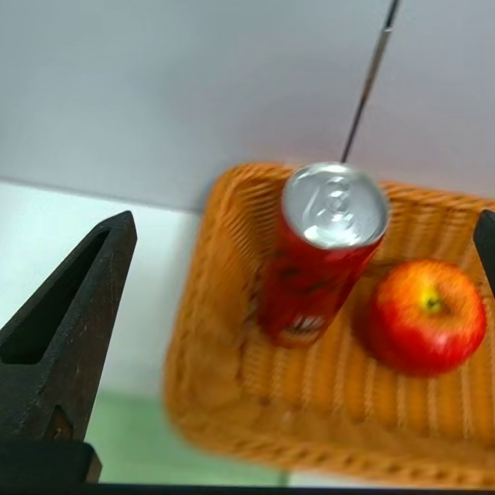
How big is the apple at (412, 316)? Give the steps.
Actual size ≈ 7.4 cm
Edge pixels: (368, 312), (486, 324)
Size in pixels = √((486 − 368)² + (324 − 312)²) = 119 px
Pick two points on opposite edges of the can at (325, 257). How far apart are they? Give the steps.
Actual size ≈ 4.8 cm
Edge pixels: (275, 247), (365, 266)
Size in pixels = √((365 − 275)² + (266 − 247)²) = 92 px
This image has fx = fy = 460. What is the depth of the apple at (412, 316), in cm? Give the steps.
Distance = focal length × actual size ÷ size in pixels = 460 × 7.4 ÷ 119 = 28.6 cm
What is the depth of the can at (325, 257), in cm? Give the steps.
Distance = focal length × actual size ÷ size in pixels = 460 × 4.8 ÷ 92 = 24.0 cm
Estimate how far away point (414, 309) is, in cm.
29.4
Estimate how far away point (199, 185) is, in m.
0.382
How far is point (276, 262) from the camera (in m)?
0.260
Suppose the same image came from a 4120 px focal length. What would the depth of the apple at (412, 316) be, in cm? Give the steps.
Distance = focal length × actual size ÷ size in pixels = 4120 × 7.4 ÷ 119 = 256.2 cm
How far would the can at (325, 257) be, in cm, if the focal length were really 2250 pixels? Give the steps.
Distance = focal length × actual size ÷ size in pixels = 2250 × 4.8 ÷ 92 = 117.4 cm
